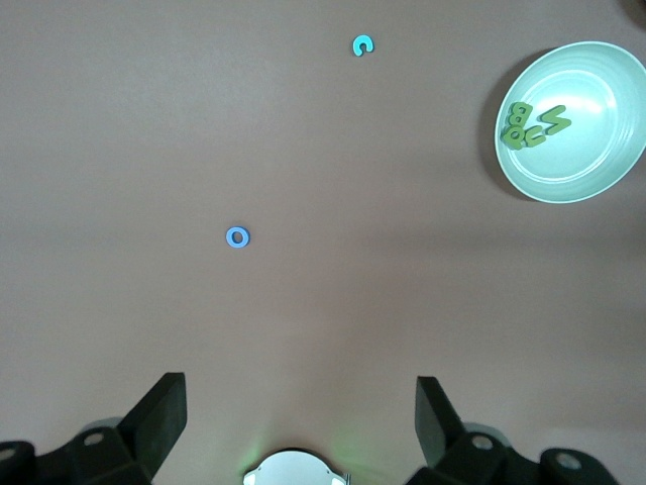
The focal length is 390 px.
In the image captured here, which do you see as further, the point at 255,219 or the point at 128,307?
the point at 128,307

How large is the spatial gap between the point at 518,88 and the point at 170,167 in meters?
0.477

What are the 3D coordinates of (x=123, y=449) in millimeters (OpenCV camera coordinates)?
(-53, 53, 102)

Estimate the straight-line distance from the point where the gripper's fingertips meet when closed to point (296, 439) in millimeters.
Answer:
605

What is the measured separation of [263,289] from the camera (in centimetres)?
60.8

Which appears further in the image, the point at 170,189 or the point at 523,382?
the point at 523,382

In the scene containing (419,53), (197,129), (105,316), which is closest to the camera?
(419,53)

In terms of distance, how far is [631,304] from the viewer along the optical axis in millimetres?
597

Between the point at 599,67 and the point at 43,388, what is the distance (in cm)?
97.9

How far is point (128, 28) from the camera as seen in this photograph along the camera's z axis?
499 millimetres

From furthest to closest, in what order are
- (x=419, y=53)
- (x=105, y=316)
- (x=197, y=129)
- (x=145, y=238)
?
(x=105, y=316) → (x=145, y=238) → (x=197, y=129) → (x=419, y=53)

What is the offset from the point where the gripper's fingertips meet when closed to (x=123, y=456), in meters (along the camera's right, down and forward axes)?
(-0.041, -0.009, -0.066)

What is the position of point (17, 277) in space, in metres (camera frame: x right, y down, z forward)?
(-0.488, 0.048, 0.613)

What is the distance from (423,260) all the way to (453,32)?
306mm

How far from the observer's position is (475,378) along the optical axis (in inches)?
25.46

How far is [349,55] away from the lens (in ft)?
1.645

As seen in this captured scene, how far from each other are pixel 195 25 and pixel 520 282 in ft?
1.903

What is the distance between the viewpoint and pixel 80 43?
0.506m

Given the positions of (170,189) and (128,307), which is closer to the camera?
(170,189)

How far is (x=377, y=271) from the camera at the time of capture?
1.945 ft

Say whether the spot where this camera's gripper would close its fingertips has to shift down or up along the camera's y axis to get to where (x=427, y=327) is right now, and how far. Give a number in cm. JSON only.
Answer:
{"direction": "down", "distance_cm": 6.6}

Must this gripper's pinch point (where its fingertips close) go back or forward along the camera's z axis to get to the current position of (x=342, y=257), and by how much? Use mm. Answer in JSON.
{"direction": "forward", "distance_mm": 423}

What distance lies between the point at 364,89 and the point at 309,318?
1.140ft

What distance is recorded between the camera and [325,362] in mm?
645

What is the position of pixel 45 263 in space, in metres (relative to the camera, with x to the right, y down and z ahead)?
(-0.437, 0.025, 0.604)

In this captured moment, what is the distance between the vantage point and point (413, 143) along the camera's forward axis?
53.4 cm

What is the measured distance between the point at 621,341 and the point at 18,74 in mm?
964
